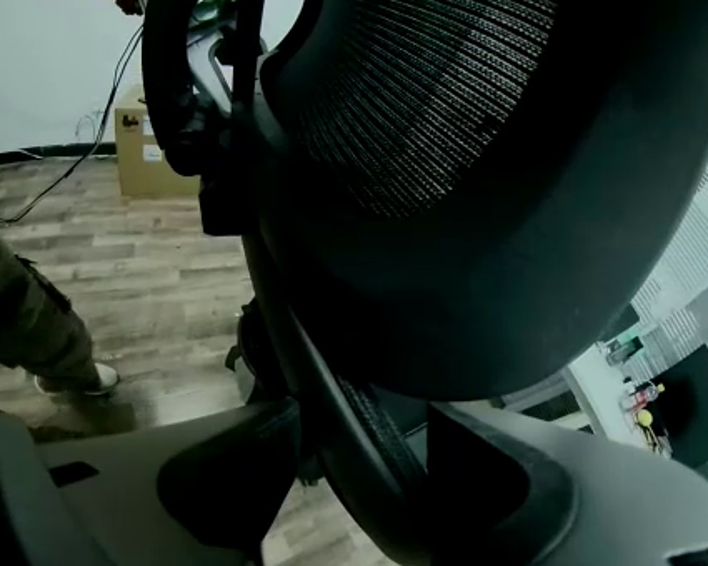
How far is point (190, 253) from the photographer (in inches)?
46.07

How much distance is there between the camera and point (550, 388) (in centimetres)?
119.4

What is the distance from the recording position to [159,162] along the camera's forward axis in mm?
1130

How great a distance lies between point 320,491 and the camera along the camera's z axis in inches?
31.23

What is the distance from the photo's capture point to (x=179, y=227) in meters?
1.23

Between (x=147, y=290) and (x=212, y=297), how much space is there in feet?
0.99

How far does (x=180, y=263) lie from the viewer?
1.11 meters

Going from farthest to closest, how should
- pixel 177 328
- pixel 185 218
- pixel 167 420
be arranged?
pixel 185 218 > pixel 177 328 > pixel 167 420

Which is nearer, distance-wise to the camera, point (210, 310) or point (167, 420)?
point (167, 420)

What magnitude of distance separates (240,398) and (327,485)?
0.47 m

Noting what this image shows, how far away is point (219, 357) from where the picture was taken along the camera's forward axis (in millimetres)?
956

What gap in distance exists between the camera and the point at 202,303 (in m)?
1.05

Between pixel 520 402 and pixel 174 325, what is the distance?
1959 mm

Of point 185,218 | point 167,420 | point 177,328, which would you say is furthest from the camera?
point 185,218

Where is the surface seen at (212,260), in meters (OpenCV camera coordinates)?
(-0.733, -0.113, 1.207)

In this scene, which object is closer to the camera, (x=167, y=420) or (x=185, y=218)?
(x=167, y=420)

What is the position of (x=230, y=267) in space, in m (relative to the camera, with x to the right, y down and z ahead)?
(-0.638, -0.080, 1.233)

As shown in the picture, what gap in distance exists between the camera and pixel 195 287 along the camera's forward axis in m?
1.08

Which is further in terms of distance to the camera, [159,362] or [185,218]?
[185,218]

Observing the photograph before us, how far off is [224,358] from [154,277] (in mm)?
527

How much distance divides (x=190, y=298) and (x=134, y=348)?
12.89 inches

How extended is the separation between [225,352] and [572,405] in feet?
5.95

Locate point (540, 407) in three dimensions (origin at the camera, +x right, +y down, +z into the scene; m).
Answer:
(1.131, 0.766, 1.241)
